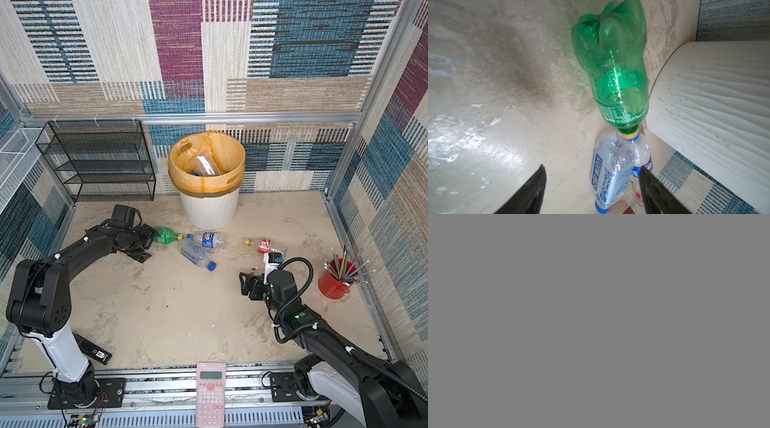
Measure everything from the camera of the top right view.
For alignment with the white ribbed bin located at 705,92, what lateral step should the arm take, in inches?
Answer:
6.8 inches right to line up with the white ribbed bin located at 705,92.
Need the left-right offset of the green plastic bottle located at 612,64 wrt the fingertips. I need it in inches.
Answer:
Maybe 0.7 inches right.
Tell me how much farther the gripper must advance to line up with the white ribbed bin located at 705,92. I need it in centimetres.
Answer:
Still 10.3 centimetres.
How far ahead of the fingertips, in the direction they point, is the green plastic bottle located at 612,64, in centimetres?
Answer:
About 3.2 centimetres, forward only.
